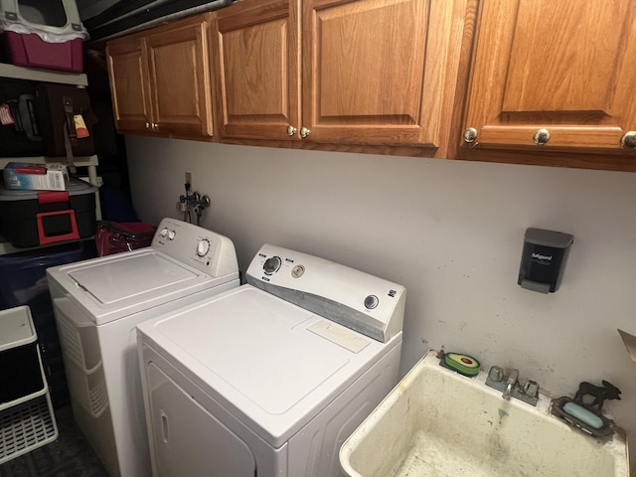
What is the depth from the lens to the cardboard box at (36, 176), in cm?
180.1
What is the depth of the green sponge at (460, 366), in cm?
123.0
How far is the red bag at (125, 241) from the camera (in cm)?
209.2
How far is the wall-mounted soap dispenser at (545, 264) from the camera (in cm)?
99.0
